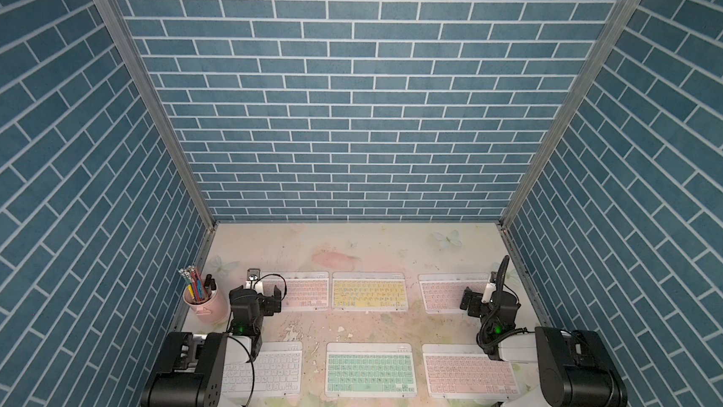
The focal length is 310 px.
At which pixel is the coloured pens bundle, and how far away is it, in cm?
(200, 291), 88.3 cm
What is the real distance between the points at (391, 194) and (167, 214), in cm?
76.7
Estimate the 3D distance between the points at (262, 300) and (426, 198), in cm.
71.4
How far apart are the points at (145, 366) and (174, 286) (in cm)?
25.3
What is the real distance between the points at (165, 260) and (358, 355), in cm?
66.3
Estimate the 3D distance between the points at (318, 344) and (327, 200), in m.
0.545
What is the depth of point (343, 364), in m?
0.878
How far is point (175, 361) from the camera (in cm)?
47.8
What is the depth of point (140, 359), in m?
0.846
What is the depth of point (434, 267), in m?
1.102
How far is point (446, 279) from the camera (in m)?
1.061
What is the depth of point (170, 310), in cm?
99.3
